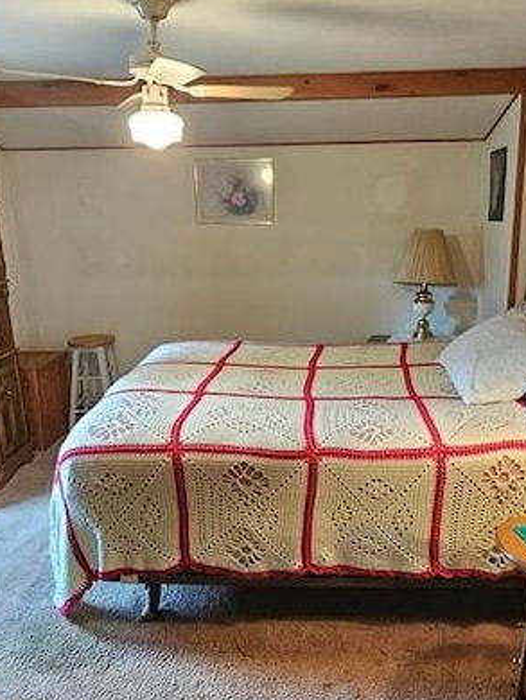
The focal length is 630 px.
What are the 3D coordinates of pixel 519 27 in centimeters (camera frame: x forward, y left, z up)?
(261, -111, 138)

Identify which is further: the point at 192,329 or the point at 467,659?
the point at 192,329

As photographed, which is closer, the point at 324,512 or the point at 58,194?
the point at 324,512

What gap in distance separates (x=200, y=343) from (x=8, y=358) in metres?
1.27

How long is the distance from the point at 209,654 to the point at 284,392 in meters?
1.13

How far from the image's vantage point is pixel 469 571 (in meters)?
2.26

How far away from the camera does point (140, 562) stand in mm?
2412

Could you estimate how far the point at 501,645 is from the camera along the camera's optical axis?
2232 millimetres

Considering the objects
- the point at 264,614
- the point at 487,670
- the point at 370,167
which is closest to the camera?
the point at 487,670

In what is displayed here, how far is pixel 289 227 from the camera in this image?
15.5 ft

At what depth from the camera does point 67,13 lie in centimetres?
242

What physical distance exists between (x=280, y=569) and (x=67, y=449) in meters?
0.93

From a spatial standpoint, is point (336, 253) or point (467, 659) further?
point (336, 253)

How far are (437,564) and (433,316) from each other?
2732 mm

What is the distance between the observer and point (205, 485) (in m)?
2.34

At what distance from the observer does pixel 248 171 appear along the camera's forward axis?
183 inches

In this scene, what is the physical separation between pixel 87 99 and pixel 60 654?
3.04m

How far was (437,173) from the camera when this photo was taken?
14.7 feet

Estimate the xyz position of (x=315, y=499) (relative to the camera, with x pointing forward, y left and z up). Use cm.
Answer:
(230, -20, -55)

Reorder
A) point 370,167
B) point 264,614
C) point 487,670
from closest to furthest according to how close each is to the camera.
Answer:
1. point 487,670
2. point 264,614
3. point 370,167

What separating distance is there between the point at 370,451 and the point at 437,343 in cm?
163

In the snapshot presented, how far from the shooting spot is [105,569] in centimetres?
243

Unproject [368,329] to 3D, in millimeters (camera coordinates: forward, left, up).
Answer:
(4849, -845, 160)
